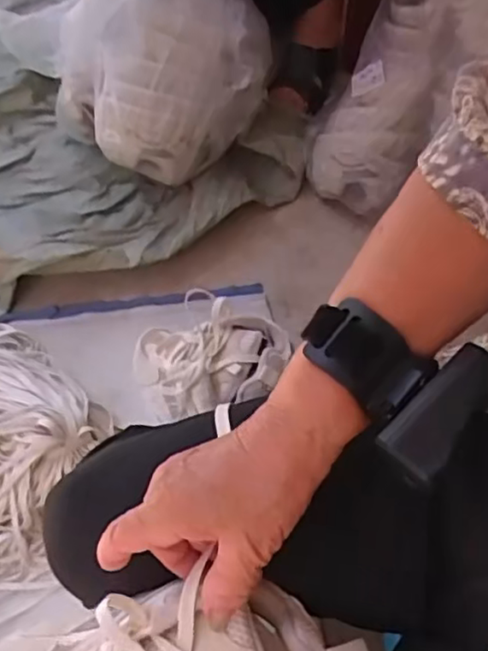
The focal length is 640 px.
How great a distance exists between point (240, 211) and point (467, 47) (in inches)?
14.53

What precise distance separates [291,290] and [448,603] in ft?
2.215

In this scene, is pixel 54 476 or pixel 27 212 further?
pixel 27 212

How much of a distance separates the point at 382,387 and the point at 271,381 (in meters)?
0.299

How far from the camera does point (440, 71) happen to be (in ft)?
2.844

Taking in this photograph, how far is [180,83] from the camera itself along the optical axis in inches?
38.18

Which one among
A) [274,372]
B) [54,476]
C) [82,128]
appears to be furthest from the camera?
[82,128]

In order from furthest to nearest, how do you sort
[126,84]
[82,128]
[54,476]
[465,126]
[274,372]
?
[82,128]
[126,84]
[54,476]
[274,372]
[465,126]

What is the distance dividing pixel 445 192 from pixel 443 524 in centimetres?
16.4

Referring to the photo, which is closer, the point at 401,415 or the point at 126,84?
the point at 401,415

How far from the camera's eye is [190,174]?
1.041m

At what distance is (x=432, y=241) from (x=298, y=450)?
0.112 m

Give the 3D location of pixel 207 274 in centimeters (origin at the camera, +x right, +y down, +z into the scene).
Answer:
(-5.2, -7.2, 94.9)

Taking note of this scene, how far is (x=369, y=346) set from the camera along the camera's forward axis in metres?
0.291

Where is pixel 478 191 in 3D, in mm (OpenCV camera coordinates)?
(103, -59, 283)

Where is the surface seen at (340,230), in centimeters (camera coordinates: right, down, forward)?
(15.0, -14.4, 99.9)

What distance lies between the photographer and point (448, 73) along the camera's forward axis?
86.2 centimetres

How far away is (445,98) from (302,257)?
0.287m

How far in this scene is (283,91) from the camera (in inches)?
41.72

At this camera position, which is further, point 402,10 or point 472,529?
point 402,10

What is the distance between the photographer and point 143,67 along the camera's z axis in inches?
36.14

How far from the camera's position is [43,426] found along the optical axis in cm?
73.1

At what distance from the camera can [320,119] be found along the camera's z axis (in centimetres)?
104.5
